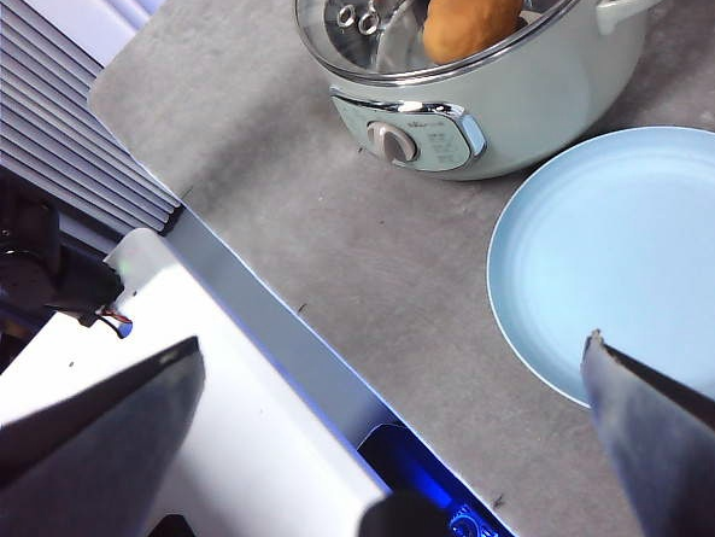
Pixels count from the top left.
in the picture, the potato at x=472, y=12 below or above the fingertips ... above
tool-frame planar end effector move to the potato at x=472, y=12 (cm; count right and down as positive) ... 5.5, -8.6
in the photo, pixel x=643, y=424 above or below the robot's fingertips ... below
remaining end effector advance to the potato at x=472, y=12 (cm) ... 30.3
